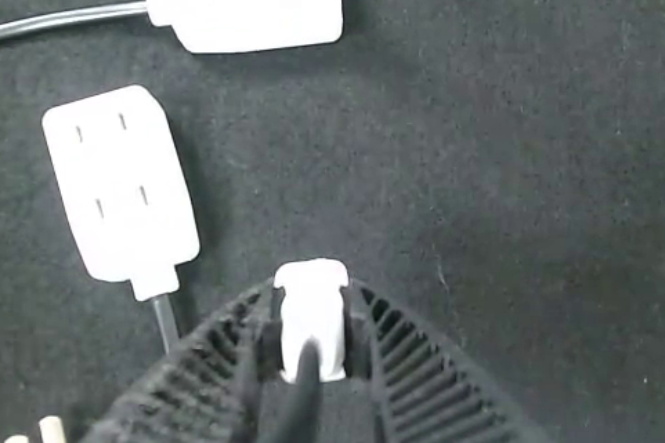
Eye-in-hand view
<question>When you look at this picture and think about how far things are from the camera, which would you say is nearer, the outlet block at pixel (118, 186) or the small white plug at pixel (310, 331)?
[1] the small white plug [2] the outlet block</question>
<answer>[1]</answer>
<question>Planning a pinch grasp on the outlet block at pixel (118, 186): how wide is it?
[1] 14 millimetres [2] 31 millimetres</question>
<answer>[2]</answer>
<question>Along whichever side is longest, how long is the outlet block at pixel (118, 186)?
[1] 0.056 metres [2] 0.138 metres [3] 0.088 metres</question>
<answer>[1]</answer>
